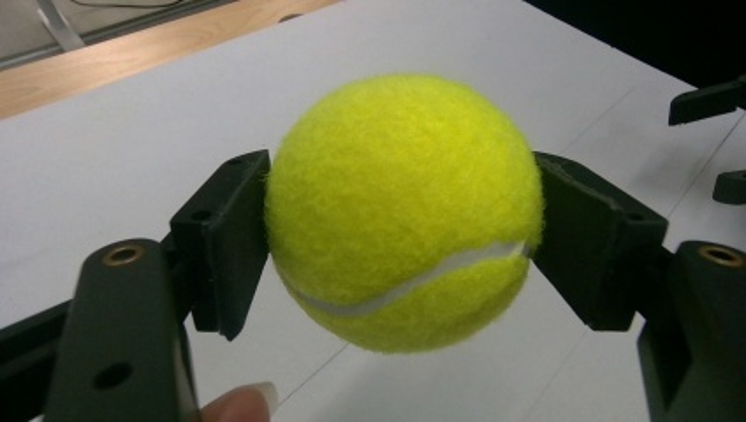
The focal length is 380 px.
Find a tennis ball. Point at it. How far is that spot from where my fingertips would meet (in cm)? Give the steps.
Where the fingertips would meet: pixel (389, 194), depth ≈ 10.8 cm
Tennis ball: pixel (405, 208), depth ≈ 7.5 cm
Ahead = object depth − fingertip depth = 7.5 − 10.8 = -3.3 cm
Right of the fingertips ≈ 0.2 cm
Down from the fingertips ≈ 0.4 cm
Total distance = √(ahead² + right² + down²) = √((-3.3)² + 0.2² + 0.4²) = 3.3 cm
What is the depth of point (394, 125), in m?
0.079
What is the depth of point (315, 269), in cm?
8.3
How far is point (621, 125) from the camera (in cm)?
36.1
